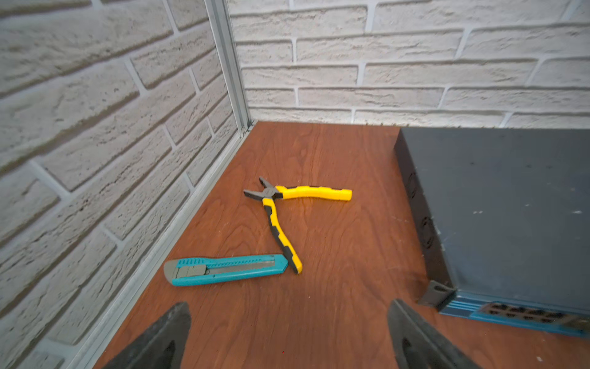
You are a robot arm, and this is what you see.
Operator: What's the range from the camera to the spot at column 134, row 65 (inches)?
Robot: Approximately 11.5 inches
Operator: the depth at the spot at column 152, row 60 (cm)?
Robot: Approximately 31.8 centimeters
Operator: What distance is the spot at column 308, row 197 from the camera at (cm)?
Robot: Approximately 34.4 centimeters
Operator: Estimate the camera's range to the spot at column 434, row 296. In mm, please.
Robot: Approximately 204 millimeters
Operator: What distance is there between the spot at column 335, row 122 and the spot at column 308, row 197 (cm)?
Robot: Approximately 28.0 centimeters
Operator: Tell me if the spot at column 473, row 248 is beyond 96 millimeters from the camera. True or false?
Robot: True
